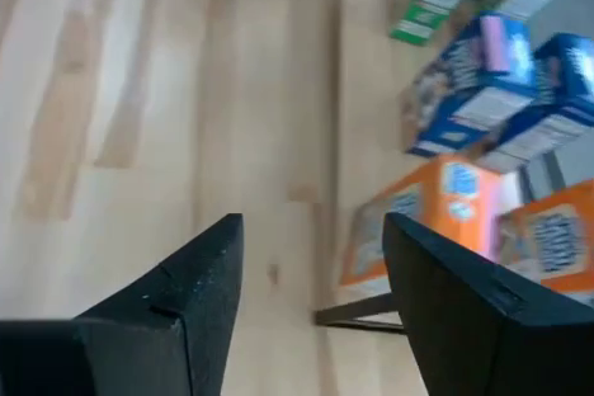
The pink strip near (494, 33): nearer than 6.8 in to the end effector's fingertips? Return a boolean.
false
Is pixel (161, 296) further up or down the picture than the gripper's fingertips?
In the picture, pixel (161, 296) appears further down.
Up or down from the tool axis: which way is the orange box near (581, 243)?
Move the gripper down.
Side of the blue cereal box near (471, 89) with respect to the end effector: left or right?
That's right.
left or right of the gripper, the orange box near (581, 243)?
Should be right.
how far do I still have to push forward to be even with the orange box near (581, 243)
About 15 cm.
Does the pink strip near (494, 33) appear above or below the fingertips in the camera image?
In the camera image, the pink strip near (494, 33) is above the fingertips.
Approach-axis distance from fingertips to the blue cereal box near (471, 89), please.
Roughly 22 cm ahead of the tips.
